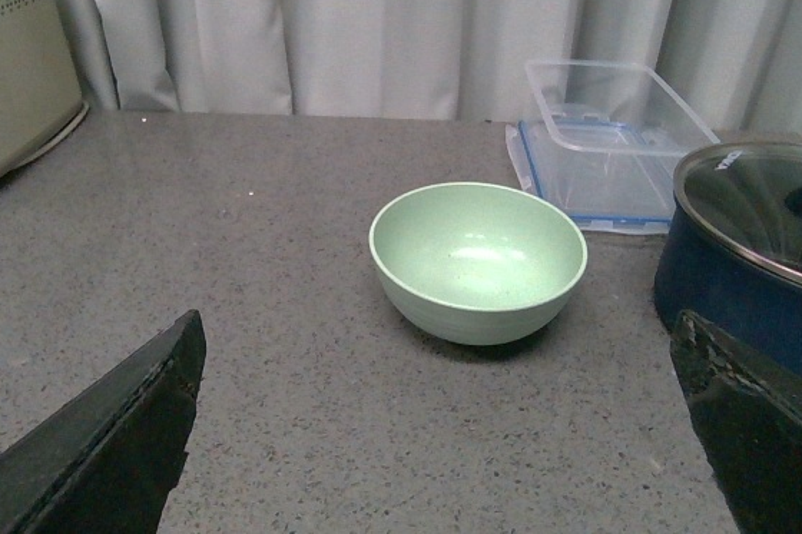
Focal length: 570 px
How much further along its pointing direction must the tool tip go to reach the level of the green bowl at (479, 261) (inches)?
Close to 10.3 inches.
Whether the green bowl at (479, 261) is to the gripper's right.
Yes.
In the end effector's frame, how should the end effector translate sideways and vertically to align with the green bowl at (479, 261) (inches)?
It's 2.5 inches to the right and 7.1 inches down in the gripper's frame.
